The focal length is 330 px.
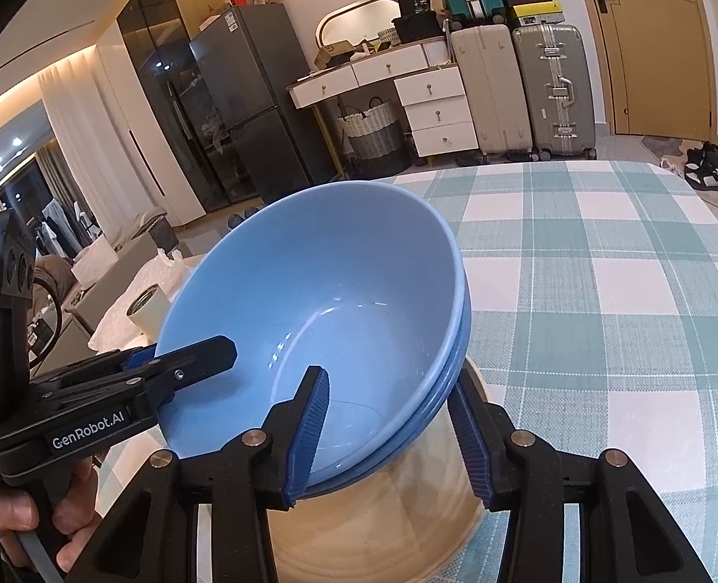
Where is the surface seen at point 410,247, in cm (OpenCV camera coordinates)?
(2.7, -2.3, 16.9)

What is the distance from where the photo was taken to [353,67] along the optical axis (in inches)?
63.56

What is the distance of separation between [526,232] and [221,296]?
0.336 meters

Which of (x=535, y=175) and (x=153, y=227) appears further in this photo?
(x=153, y=227)

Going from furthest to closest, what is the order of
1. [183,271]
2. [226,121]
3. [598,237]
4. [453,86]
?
1. [226,121]
2. [453,86]
3. [183,271]
4. [598,237]

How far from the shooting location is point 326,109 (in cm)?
210.3

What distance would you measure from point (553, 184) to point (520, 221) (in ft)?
0.403

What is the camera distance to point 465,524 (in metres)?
0.134

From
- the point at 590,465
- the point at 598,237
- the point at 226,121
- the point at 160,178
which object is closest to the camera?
the point at 590,465

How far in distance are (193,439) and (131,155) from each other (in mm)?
4020

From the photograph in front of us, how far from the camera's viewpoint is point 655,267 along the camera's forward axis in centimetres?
22.7

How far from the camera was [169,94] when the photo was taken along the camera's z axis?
89.62 inches

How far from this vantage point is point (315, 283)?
223 millimetres

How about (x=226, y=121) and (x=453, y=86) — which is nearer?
(x=453, y=86)

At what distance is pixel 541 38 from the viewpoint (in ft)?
3.514

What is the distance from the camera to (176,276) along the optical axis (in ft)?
2.597

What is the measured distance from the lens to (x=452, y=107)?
1592mm

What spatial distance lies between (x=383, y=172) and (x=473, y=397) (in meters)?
2.146

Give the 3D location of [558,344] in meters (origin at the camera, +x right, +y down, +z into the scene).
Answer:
(0.161, 0.043, 0.225)

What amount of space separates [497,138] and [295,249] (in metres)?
1.834

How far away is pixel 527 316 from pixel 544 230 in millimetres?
146

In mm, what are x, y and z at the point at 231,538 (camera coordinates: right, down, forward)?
(-26, 47, 45)
